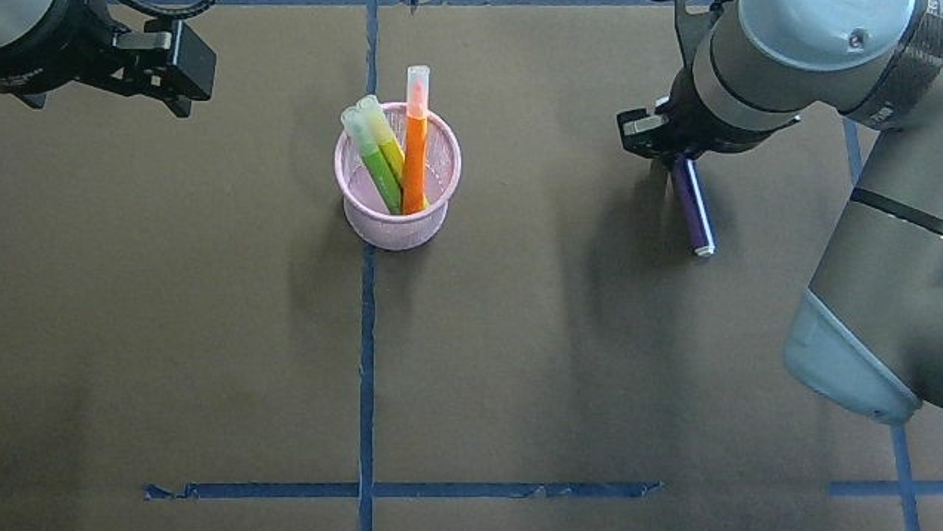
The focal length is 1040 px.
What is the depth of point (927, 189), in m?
0.536
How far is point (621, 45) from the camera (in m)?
0.888
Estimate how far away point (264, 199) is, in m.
0.834
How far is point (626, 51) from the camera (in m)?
0.885
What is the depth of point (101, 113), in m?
0.860
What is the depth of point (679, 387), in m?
0.787
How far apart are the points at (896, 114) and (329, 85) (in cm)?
45.3
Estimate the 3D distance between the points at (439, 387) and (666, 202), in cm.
23.5
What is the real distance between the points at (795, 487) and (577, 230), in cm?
24.3
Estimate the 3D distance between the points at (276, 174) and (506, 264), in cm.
19.9
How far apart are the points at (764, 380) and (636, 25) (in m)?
0.307
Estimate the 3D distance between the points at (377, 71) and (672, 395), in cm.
34.5
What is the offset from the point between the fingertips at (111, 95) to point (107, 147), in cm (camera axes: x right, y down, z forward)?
-6.3, 3.7, 21.7
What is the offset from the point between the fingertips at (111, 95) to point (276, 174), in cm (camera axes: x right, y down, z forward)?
7.7, 5.8, 20.9
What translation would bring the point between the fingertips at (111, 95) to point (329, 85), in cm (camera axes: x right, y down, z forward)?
11.9, -1.5, 23.4
